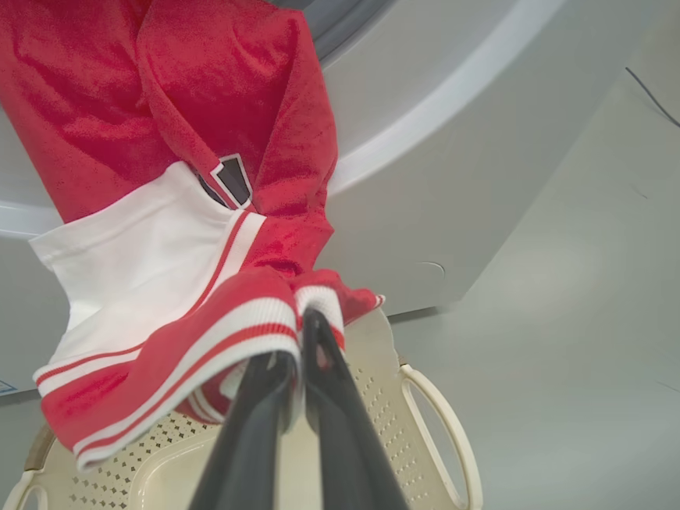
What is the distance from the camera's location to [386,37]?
203 millimetres

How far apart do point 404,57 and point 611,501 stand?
44.1cm

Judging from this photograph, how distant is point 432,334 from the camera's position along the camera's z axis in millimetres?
467

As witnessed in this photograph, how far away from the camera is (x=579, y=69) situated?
242 millimetres

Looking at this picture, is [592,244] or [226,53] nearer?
[226,53]

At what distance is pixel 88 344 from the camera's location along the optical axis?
0.165 meters

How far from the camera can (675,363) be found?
19.45 inches

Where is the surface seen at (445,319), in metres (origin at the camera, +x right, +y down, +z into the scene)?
(0.124, 0.080, 0.482)

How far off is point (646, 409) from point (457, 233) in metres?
0.313

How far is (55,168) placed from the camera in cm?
16.9

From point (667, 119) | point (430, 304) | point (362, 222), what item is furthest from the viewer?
point (667, 119)

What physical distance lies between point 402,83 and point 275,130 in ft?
0.273

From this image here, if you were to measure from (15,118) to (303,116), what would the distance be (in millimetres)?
135

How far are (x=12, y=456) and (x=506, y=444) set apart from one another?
0.485 metres

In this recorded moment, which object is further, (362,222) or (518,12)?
(362,222)

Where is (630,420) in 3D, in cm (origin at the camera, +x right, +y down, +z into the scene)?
(30.8, 17.7, 43.9)

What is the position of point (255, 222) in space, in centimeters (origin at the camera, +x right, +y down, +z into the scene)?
(-4.6, -1.7, 20.5)

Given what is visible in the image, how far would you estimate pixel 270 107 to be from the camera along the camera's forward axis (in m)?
0.193

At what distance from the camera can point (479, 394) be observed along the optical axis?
431 mm

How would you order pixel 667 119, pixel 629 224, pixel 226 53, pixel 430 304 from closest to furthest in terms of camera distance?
pixel 226 53 < pixel 430 304 < pixel 629 224 < pixel 667 119

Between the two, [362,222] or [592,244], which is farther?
[592,244]

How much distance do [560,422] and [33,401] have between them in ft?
1.803

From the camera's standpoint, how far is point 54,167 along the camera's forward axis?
16.9cm
